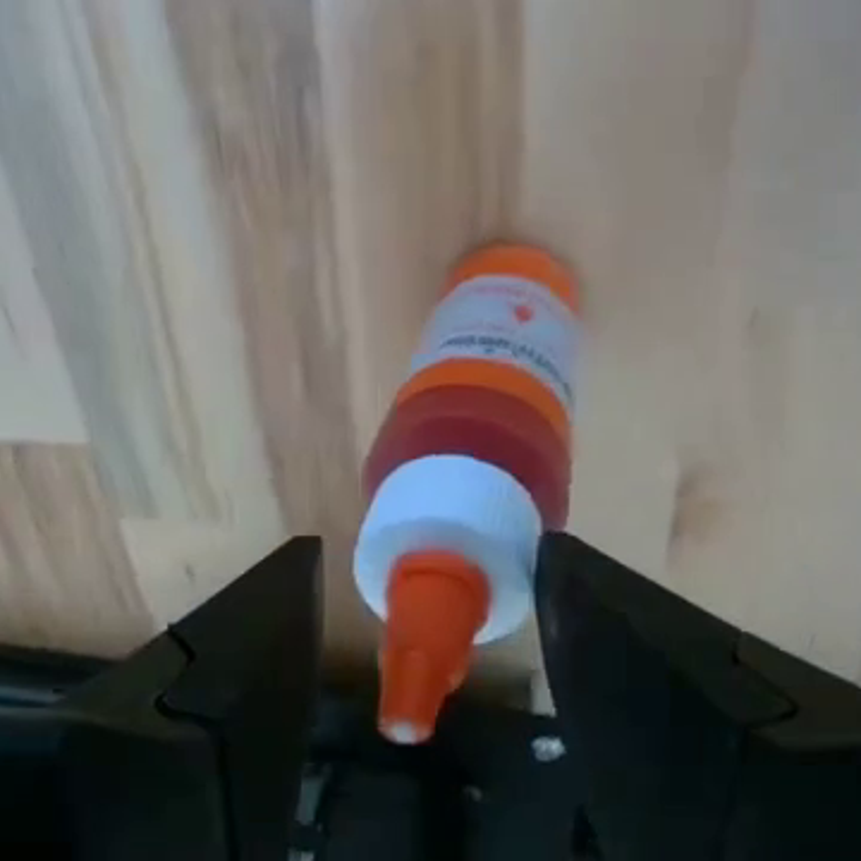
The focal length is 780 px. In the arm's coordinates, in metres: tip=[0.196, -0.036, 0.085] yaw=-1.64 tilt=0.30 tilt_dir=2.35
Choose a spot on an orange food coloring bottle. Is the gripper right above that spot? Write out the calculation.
Orange food coloring bottle: at (477, 443)
Where the gripper would land: (435, 574)
Offset right in the picture ≈ 0.003 m
Offset up in the picture ≈ 0.016 m
Picture right, in the arm's axes = (cos(yaw), sin(yaw)) = (cos(-1.64), sin(-1.64)) = (-0.069, -0.998)
Picture up, in the arm's axes = (-sin(yaw), cos(yaw)) = (0.998, -0.069)
Move = offset right * picture right + offset up * picture up = 0.003 * (-0.069, -0.998) + 0.016 * (0.998, -0.069) = (0.016, -0.004) m
New position = tip + move = (0.196, -0.036) + (0.016, -0.004) = (0.212, -0.040) m
Distance to move = sqrt(0.016^2 + (-0.004)^2) = 0.016 m
Lined up (within 0.02 m)? 0.016 < 0.02, so yes
